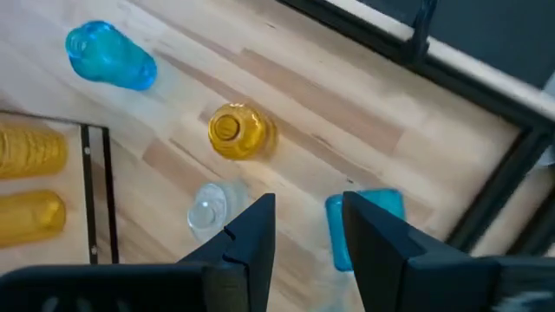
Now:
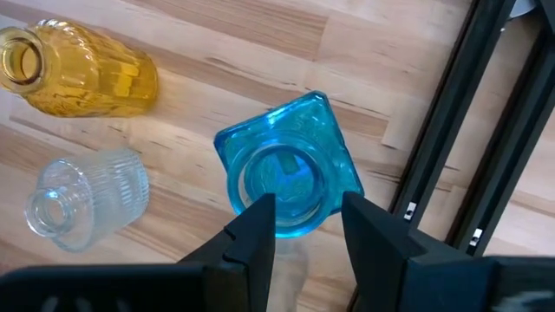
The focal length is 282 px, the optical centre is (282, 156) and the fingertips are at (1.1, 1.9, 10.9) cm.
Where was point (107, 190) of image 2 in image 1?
[232, 208]
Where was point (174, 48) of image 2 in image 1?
[293, 123]
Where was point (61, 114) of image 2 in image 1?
[226, 156]
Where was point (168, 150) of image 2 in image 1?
[268, 189]
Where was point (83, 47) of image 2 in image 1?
[257, 123]
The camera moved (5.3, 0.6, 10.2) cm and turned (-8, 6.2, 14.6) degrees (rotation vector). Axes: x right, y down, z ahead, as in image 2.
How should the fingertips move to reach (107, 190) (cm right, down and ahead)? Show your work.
Match in image 1: (232, 208)
Lens distortion: small
Without the rotation = (232, 208) rotated by (8, -6.2, -14.6) degrees = (211, 184)
Parallax in x = 211 − 107 = 104 px
Pixels from centre = 211 − 282 = -71 px
Depth = (focal length × move right − pixels from centre × move ahead) ÷ parallax = (282 × 5.3 − (-71) × 10.2) ÷ 104 = (1494.6 − (-724.2)) ÷ 104 = 2218.8 ÷ 104 = 21.3 cm
Right of the camera ≈ -13.4 cm
Down from the camera ≈ 2.6 cm
Offset = (right, down, depth) − fingertips = (-13.4, 2.6, 21.3) − (1.1, 1.9, 10.9) = (-14.5, 0.7, 10.4) cm
If I closed now, would that point be between the fingertips? no
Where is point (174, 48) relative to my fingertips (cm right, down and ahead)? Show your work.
Match in image 1: (293, 123)
Lens distortion: small
Without the rotation = (293, 123) rotated by (8, -6.2, -14.6) degrees = (249, 85)
Parallax in x = 249 − 174 = 75 px
Pixels from centre = 249 − 282 = -33 px
Depth = (focal length × move right − pixels from centre × move ahead) ÷ parallax = (282 × 5.3 − (-33) × 10.2) ÷ 75 = (1494.6 − (-336.6)) ÷ 75 = 1831.2 ÷ 75 = 24.4 cm
Right of the camera = (x − centre x) × depth ÷ focal length = (174 − 282) × 24.4 ÷ 282 = -9.3 cm
Down from the camera = (y − centre y) × depth ÷ focal length = (48 − 156) × 24.4 ÷ 282 = -9.3 cm
Offset = (right, down, depth) − fingertips = (-9.3, -9.3, 24.4) − (1.1, 1.9, 10.9) = (-10.4, -11.2, 13.5) cm
If I closed now, would that point be between the fingertips? no
